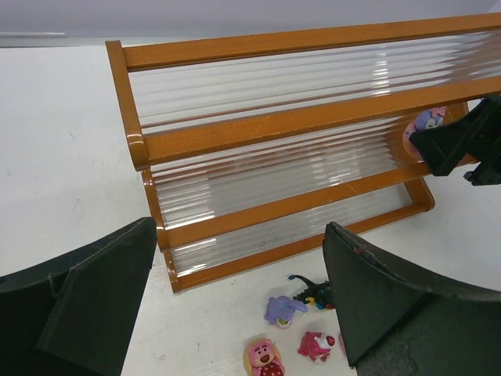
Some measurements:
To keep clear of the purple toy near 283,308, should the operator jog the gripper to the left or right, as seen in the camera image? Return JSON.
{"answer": "left"}

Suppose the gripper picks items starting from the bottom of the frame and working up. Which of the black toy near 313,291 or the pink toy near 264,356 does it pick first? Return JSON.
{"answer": "the pink toy"}

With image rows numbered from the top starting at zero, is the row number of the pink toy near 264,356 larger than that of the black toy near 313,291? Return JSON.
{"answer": "yes"}

